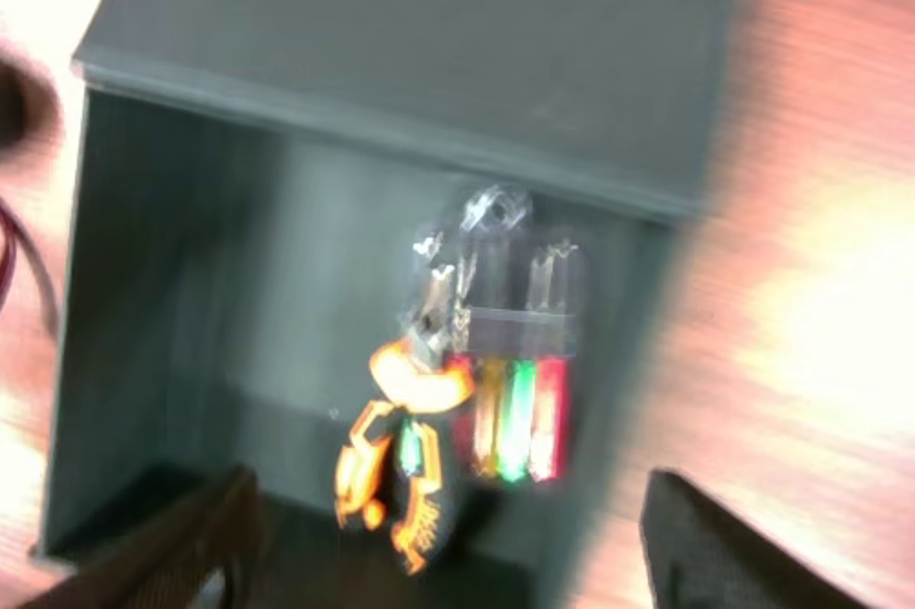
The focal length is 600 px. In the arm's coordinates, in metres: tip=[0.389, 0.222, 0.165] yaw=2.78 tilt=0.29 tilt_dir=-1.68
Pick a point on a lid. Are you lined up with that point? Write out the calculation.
Lid: at (515, 63)
Spot straight below the gripper: (482, 303)
Offset right in the picture ≈ 0.010 m
Offset up in the picture ≈ 0.087 m
Picture right, in the arm's axes = (cos(yaw), sin(yaw)) = (cos(2.78), sin(2.78)) = (-0.935, 0.354)
Picture up, in the arm's axes = (-sin(yaw), cos(yaw)) = (-0.354, -0.935)
Move = offset right * picture right + offset up * picture up = 0.010 * (-0.935, 0.354) + 0.087 * (-0.354, -0.935) = (-0.040, -0.078) m
Target = tip + move = (0.389, 0.222) + (-0.040, -0.078) = (0.349, 0.144) m
Length of the move = sqrt((-0.040)^2 + (-0.078)^2) = 0.088 m
Lined up (within 0.02 m)? 0.088 >= 0.02, so no
